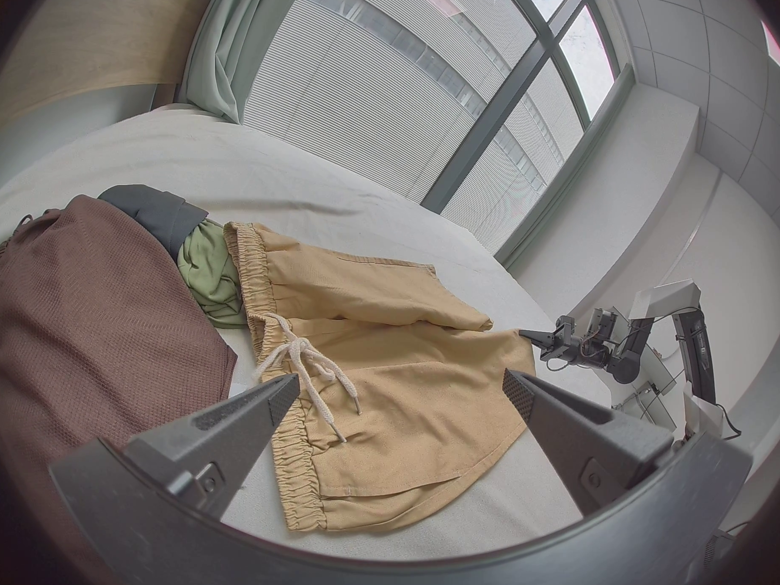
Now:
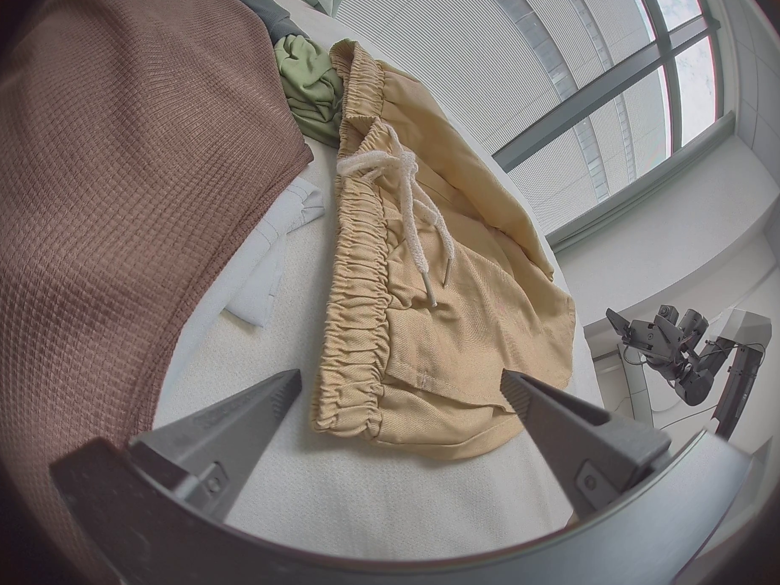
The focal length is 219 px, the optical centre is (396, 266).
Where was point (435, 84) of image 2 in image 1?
[350, 158]
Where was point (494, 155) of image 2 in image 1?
[423, 201]
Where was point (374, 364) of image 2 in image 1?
[311, 491]
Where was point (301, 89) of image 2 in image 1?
[209, 297]
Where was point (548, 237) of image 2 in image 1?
[498, 254]
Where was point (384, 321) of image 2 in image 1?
[311, 465]
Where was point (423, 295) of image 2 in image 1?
[335, 438]
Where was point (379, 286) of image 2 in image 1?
[303, 444]
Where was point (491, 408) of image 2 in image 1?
[417, 489]
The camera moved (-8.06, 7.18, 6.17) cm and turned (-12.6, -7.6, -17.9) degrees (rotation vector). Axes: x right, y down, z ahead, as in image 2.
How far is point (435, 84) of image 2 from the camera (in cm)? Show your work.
Same point in image 1: (350, 158)
Lens distortion: too large to triangulate
Estimated depth ≈ 91.4 cm
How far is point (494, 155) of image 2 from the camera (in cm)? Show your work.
Same point in image 1: (423, 201)
Lens distortion: too large to triangulate
Estimated depth ≈ 130.6 cm
